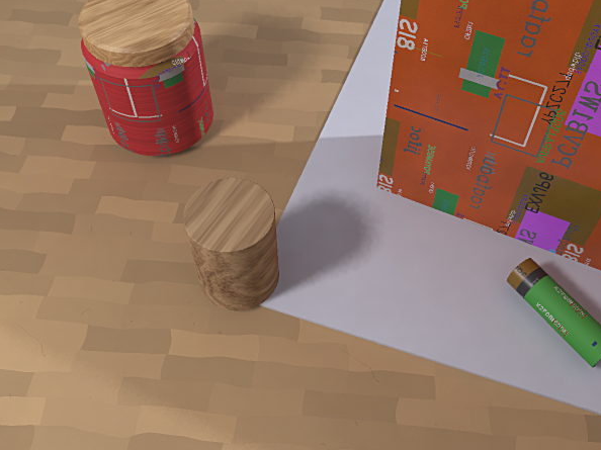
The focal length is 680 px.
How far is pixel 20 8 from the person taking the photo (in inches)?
22.96

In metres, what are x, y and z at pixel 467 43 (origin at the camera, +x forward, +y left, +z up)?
(0.341, -0.085, 0.092)

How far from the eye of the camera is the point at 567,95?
1.107 feet

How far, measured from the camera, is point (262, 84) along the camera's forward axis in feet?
1.74

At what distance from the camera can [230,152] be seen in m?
0.49

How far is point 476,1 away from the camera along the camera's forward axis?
32.0cm

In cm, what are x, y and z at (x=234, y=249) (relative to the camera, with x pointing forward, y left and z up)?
(36.2, 3.5, -1.3)

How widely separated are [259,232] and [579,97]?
0.18m

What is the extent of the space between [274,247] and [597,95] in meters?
0.19

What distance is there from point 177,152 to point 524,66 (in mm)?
249

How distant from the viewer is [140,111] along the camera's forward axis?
44.6 cm

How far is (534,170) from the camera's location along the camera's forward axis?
387 millimetres

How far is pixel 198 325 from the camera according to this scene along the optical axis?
41.4cm
